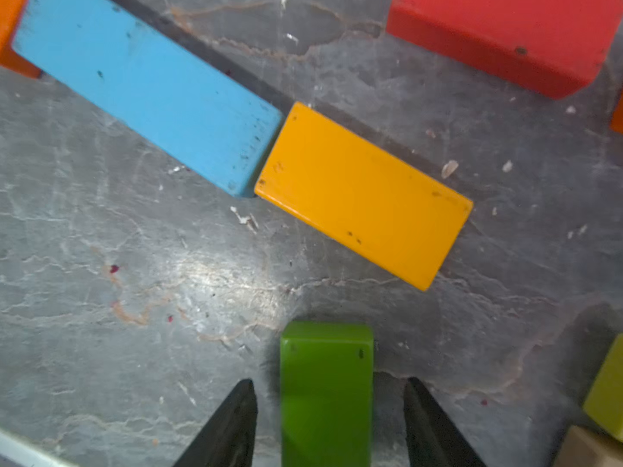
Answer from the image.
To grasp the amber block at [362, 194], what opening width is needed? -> Just about 2.9 centimeters.
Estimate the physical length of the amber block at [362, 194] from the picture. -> I'd guess 6.0 centimeters.
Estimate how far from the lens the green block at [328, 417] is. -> Around 9.2 centimeters.
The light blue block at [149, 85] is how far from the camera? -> Around 9.0 centimeters.
